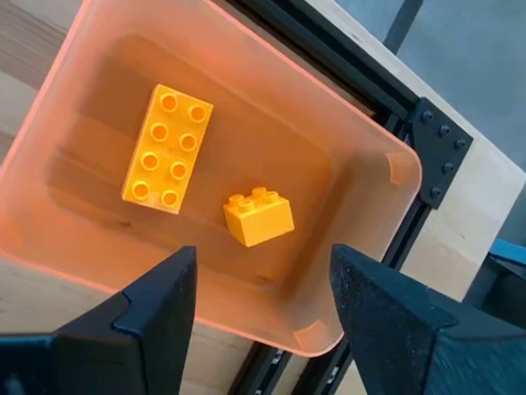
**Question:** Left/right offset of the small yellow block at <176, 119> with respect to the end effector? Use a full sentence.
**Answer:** To line the gripper up with the small yellow block at <176, 119>, it needs to move 4.1 centimeters left.

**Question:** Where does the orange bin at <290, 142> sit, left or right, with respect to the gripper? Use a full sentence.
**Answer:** To line up with the orange bin, the gripper must shift right.

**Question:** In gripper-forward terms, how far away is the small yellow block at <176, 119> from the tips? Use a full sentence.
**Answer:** Projected onto the approach axis, the distance from the fingertips to the small yellow block at <176, 119> comes to 9.6 centimeters.

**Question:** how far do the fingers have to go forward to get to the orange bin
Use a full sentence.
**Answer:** The approach-axis offset between the TCP and the orange bin is 14.2 centimeters.

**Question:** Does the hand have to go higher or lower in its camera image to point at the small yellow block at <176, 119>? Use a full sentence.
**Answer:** To point straight at the small yellow block at <176, 119>, the robot's hand shifts in its camera picture up.

